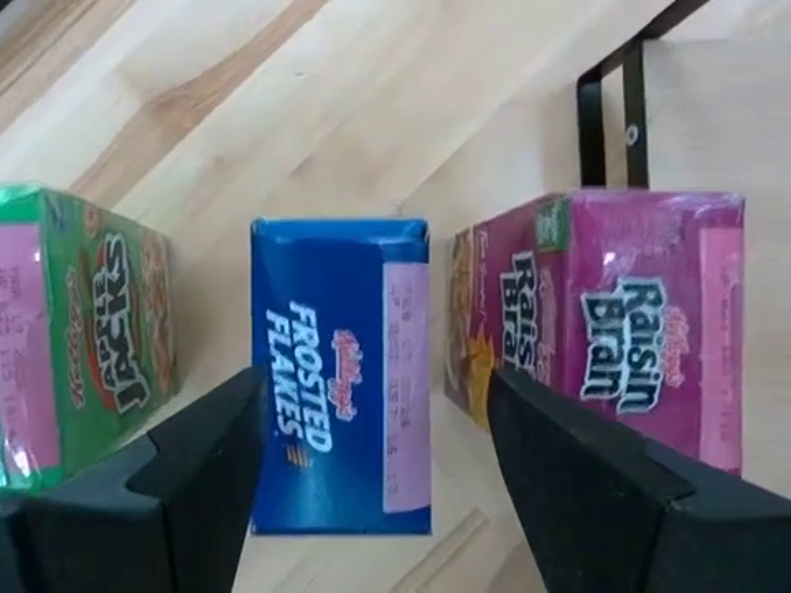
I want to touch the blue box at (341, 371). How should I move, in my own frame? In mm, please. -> left: 9, up: 2 and forward: 6
